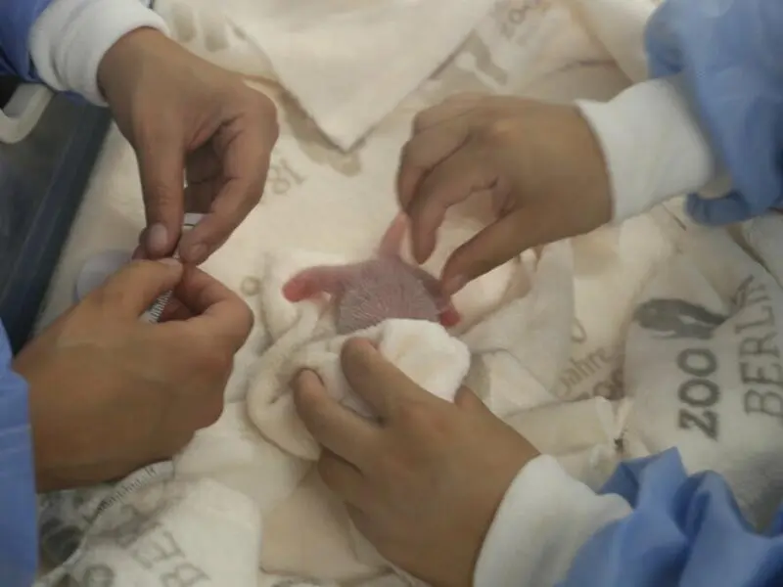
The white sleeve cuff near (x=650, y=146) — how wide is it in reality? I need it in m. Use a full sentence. The real width of the white sleeve cuff near (x=650, y=146) is roughly 0.072 meters.
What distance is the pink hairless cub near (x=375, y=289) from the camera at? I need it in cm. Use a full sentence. The distance between the lens and the pink hairless cub near (x=375, y=289) is 86.1 centimeters.
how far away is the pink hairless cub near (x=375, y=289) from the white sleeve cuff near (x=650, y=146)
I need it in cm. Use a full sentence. The segment joining the white sleeve cuff near (x=650, y=146) and the pink hairless cub near (x=375, y=289) has a length of 19.0 centimeters.
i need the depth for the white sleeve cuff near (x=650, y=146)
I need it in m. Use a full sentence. The white sleeve cuff near (x=650, y=146) appears at a camera distance of 0.860 meters.
